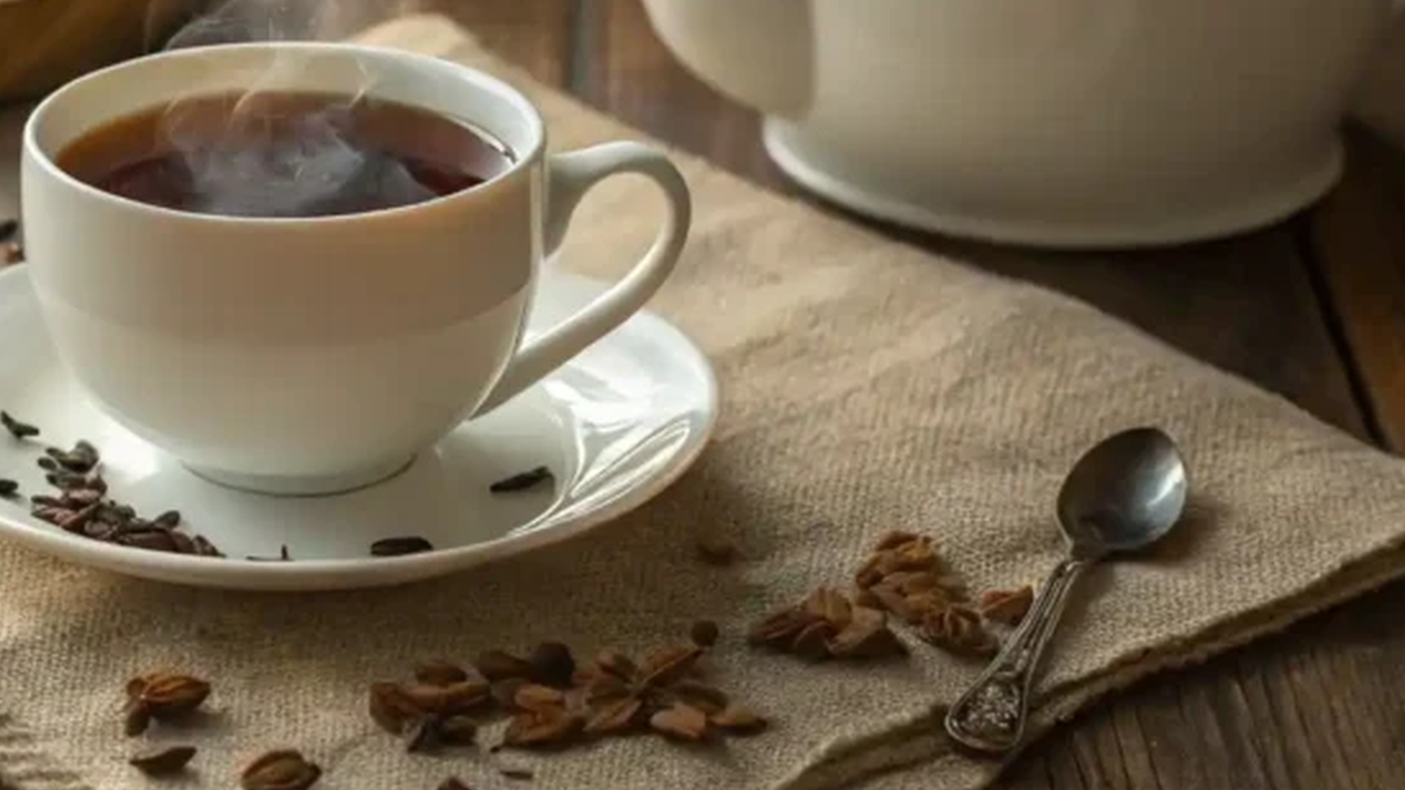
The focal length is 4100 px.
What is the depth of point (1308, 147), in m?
0.880
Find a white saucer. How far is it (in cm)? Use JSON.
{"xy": [326, 534], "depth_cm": 72.6}
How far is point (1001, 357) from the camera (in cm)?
79.8
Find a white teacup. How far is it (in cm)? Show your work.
Pixel: (316, 288)
Edge pixels: (37, 288), (673, 260)
Size in the image = sqrt((673 - 37)^2 + (288 - 260)^2) = 637 px
True size ≈ 11.1 cm
Depth = focal length * true size / size in the image = 4100 * 11.1 / 637 = 71.4 cm
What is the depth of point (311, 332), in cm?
70.4
